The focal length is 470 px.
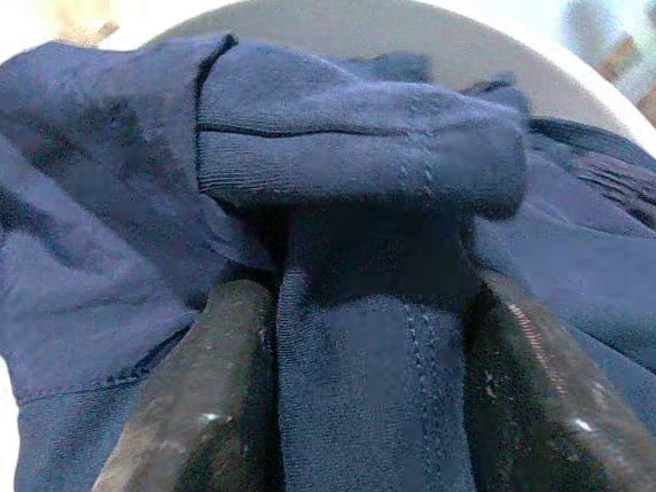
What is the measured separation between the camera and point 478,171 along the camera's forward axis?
6.7 cm

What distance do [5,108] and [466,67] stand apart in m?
0.24

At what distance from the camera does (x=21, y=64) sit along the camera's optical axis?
0.391ft

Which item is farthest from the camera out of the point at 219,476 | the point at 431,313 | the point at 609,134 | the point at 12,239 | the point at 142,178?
the point at 609,134

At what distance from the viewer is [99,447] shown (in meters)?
0.10

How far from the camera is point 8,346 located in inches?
4.79

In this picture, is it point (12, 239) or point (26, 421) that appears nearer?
point (26, 421)

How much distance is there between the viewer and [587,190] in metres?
0.17

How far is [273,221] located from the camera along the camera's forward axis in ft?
0.27

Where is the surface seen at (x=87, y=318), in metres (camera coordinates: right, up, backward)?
(-0.061, -0.018, -0.120)

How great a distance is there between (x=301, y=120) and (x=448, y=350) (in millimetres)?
44

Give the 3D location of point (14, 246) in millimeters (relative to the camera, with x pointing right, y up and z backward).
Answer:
(-92, 0, -139)

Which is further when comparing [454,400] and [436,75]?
[436,75]

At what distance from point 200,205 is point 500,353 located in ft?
0.18

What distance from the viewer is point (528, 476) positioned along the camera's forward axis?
0.199 ft

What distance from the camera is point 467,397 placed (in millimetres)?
76

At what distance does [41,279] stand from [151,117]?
72 millimetres

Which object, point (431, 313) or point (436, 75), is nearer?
point (431, 313)

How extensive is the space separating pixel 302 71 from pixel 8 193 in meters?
0.10

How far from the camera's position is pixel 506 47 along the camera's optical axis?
0.879 ft

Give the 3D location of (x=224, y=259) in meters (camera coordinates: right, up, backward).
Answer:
(-0.019, -0.003, -0.089)

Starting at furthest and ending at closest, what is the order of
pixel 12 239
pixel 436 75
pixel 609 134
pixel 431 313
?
pixel 436 75, pixel 609 134, pixel 12 239, pixel 431 313

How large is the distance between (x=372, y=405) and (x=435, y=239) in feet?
0.10
